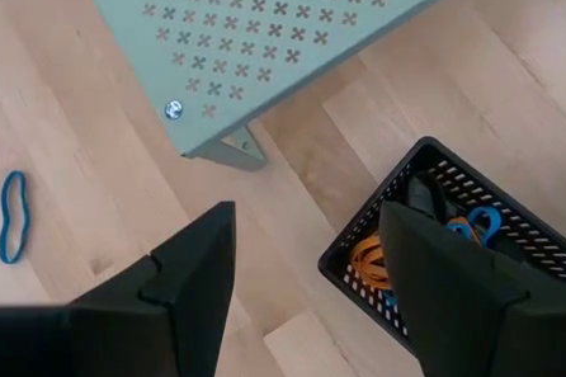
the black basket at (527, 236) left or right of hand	right
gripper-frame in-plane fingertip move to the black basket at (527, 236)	6.1 in right and 3.6 in down
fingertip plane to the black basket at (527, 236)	5.3 in
